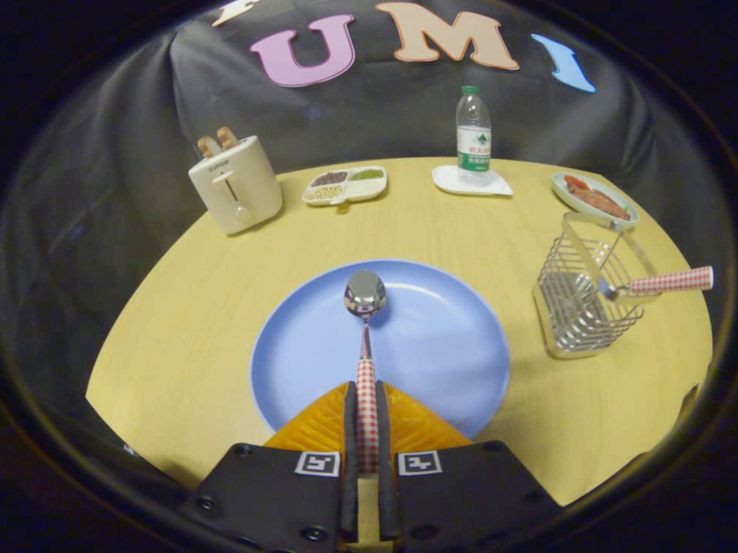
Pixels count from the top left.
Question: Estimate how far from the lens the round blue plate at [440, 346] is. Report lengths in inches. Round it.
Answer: 8 in

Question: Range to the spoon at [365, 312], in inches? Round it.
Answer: 8 in

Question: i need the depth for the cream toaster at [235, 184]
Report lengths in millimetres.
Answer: 349 mm

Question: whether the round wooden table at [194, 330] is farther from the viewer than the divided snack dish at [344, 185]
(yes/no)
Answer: no

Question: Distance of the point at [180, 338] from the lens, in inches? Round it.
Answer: 10 in

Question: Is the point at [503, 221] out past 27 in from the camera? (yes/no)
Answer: no

